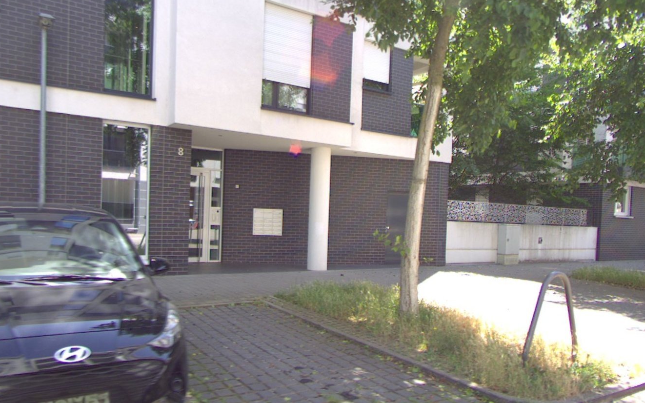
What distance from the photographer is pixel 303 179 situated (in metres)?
13.6

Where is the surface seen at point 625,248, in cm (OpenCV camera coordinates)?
(1281, 196, 2186)

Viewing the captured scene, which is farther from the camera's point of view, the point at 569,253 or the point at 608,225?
the point at 608,225

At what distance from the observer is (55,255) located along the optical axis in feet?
14.0

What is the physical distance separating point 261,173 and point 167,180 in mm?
3688

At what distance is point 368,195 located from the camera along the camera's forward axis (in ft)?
46.5

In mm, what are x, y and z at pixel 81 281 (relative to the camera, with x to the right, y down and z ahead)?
(-1607, 512, 3041)

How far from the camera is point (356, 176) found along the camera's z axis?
46.2ft

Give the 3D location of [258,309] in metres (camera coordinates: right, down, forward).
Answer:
(-0.97, 1.56, 7.09)

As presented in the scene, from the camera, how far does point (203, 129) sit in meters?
10.4

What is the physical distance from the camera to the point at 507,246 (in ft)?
54.7

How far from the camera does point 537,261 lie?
16726 mm

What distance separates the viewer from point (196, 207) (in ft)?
48.0

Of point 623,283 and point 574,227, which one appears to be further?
point 574,227

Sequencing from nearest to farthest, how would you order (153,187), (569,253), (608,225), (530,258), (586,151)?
(153,187) → (586,151) → (530,258) → (569,253) → (608,225)

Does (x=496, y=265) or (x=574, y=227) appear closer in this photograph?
(x=496, y=265)

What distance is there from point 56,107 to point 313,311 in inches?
237

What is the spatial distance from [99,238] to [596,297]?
9.30m

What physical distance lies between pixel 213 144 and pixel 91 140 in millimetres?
4125

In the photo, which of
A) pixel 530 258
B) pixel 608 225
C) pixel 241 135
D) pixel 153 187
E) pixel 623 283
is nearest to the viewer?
pixel 153 187

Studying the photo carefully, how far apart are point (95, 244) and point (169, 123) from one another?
575 centimetres

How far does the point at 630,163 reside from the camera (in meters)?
12.6

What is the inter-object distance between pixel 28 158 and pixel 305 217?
6.51 metres
